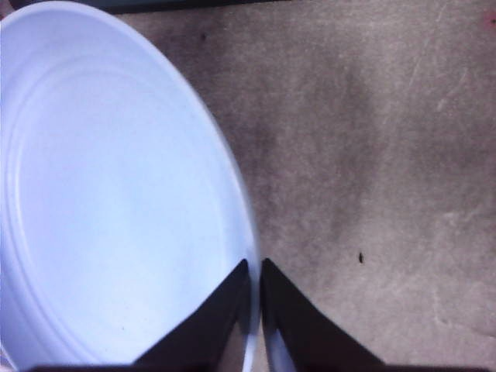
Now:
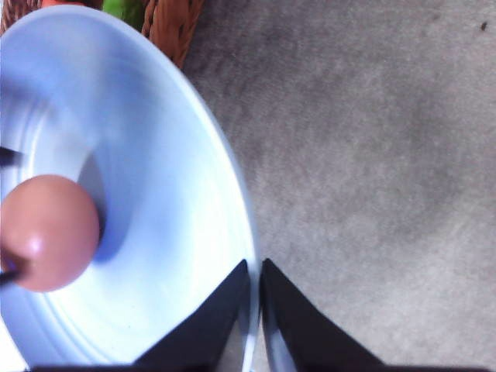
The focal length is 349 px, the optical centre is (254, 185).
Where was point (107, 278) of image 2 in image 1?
out of view
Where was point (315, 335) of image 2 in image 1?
on the gripper
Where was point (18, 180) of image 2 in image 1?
out of view
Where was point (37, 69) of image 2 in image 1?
out of view
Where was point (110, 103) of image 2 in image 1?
out of view
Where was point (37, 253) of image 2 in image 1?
out of view
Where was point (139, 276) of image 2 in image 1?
out of view
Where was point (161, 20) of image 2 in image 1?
out of view
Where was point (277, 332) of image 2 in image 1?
on the gripper
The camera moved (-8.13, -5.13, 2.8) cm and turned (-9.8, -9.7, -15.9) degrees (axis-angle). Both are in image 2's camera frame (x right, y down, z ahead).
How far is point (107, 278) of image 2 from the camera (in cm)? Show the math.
In image 1: out of view, so can't triangulate
Estimated depth ≈ 18.5 cm
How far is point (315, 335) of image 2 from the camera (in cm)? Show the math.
In image 1: it moves with the camera, so can't triangulate
Estimated depth ≈ 7.5 cm
